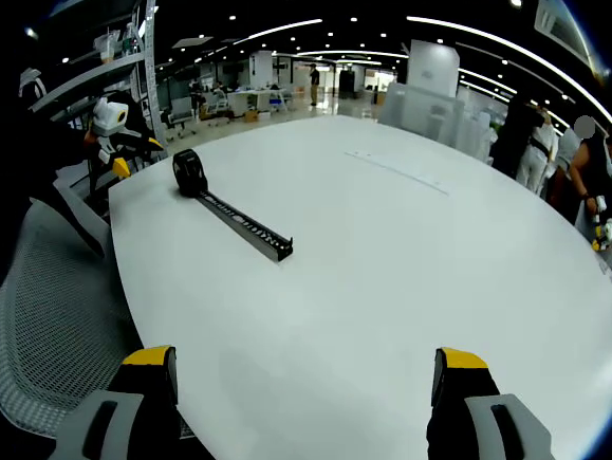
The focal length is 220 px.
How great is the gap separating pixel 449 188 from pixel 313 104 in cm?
501.8

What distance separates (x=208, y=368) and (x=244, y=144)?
55.1cm

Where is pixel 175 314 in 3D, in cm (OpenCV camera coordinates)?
(-13.8, 8.8, 19.6)

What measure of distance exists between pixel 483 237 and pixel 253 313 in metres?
0.370

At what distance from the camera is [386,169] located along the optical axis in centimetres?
45.3

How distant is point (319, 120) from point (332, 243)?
674mm

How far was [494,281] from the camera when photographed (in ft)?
0.731

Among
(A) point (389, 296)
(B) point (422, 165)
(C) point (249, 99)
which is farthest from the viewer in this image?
(C) point (249, 99)

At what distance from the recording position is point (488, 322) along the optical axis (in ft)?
0.592

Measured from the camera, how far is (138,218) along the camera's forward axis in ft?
1.063

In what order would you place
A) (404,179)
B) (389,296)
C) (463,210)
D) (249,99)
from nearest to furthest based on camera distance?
(389,296)
(463,210)
(404,179)
(249,99)

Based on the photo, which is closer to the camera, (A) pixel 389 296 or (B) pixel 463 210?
(A) pixel 389 296

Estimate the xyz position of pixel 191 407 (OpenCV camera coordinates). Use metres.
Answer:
(-0.097, 0.148, 0.125)

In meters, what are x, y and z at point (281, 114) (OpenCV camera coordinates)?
(-0.484, -2.298, 4.022)

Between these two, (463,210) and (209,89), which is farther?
(209,89)

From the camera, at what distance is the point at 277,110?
4.220 meters

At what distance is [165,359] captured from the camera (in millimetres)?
71

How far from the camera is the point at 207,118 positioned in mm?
4071

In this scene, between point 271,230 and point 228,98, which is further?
point 228,98

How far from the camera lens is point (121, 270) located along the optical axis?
0.235 meters

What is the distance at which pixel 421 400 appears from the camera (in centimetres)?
13.2

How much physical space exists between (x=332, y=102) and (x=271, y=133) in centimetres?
479.7

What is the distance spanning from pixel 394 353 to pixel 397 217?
0.211 meters
